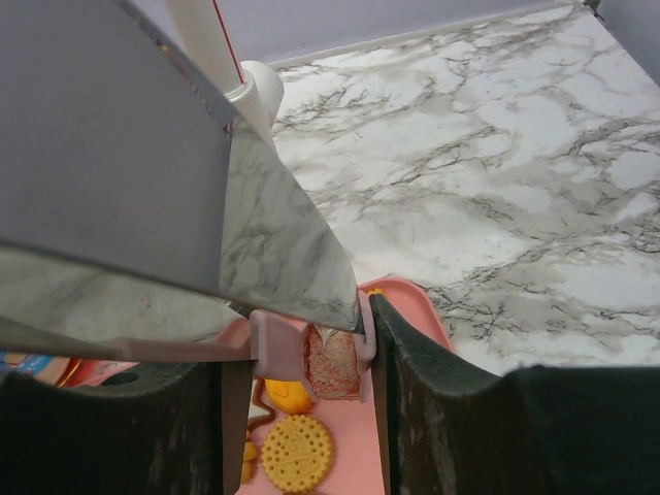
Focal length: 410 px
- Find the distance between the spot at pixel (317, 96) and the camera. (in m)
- 0.487m.
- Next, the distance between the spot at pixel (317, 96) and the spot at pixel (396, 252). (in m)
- 0.242m.
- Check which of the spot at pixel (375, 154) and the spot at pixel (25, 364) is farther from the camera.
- The spot at pixel (375, 154).
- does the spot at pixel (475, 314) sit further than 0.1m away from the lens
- Yes.
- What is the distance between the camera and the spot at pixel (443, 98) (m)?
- 0.450m.
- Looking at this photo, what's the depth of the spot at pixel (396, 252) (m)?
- 0.354m.
